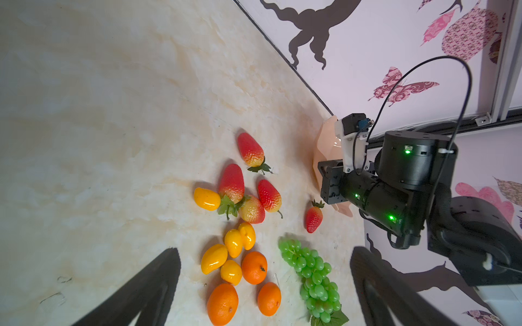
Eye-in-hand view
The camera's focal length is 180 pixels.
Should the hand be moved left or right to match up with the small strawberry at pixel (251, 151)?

left

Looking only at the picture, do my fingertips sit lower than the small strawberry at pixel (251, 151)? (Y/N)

Y

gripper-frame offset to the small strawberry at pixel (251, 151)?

1.9 centimeters left, 4.1 centimeters down, 21.2 centimeters forward

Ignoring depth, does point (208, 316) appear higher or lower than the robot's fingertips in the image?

lower

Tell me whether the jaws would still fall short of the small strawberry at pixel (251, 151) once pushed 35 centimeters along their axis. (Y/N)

N

